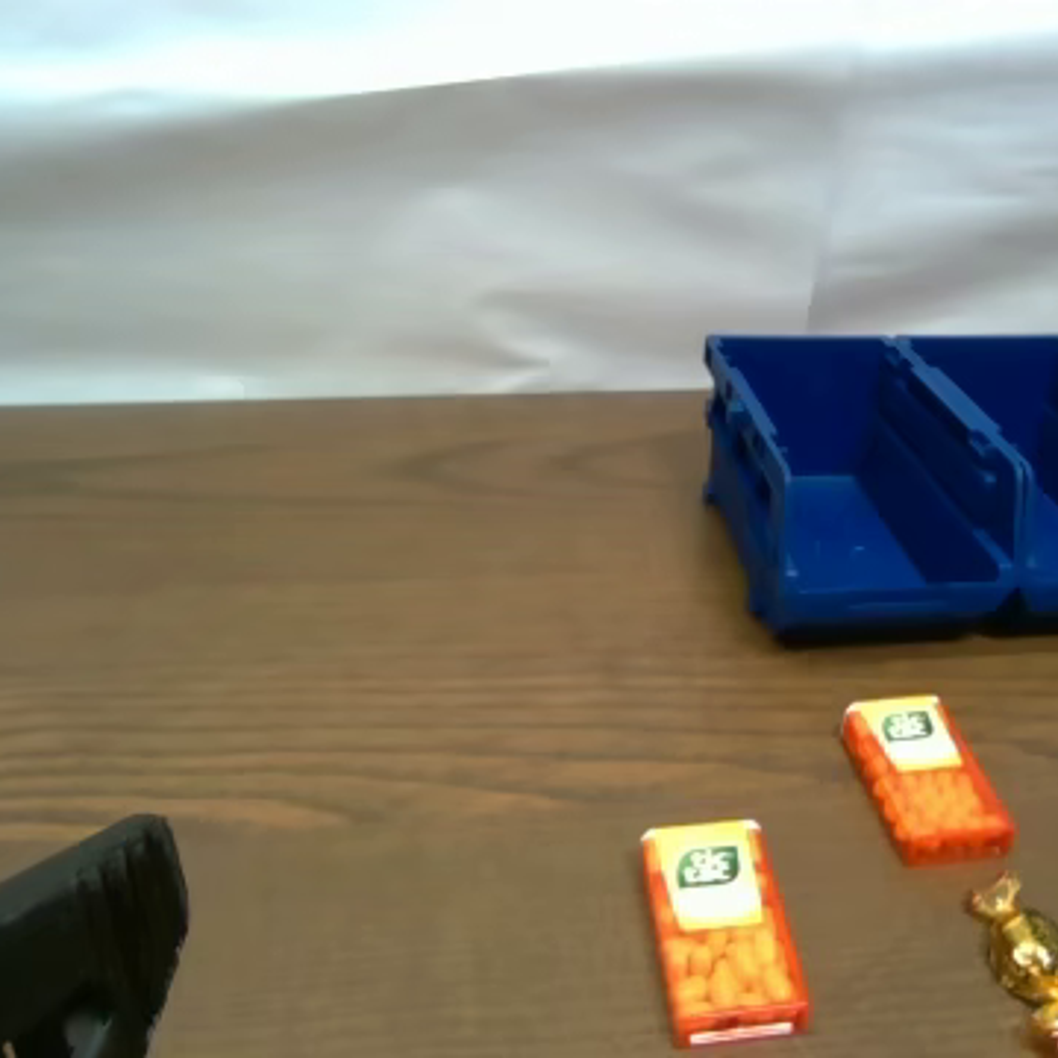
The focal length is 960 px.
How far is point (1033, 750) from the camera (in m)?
0.35
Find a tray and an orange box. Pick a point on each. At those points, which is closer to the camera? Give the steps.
Tray: pixel (883, 601), depth ≈ 38.4 cm
Orange box: pixel (715, 933), depth ≈ 27.4 cm
Compare the depths: 27.4 < 38.4
Closer: orange box
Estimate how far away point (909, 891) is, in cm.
30.0
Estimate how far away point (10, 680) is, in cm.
37.4
